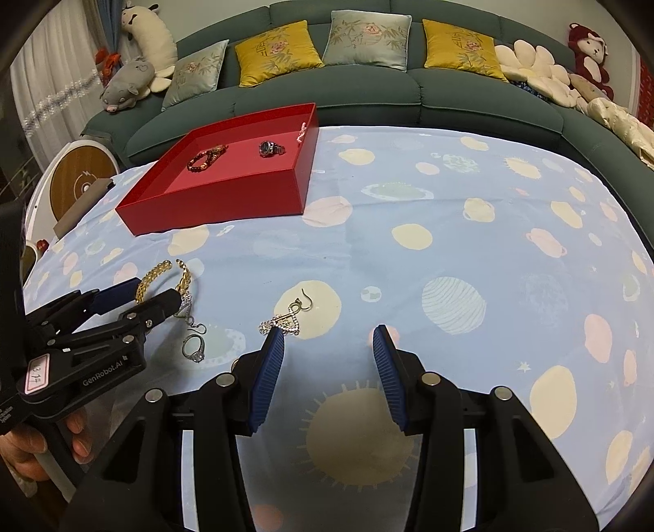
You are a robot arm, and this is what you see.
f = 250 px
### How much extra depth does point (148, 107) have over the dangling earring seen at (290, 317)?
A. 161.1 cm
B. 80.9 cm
B. 80.9 cm

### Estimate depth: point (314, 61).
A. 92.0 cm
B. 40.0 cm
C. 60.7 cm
A. 92.0 cm

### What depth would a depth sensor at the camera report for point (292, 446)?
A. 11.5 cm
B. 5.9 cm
A. 11.5 cm

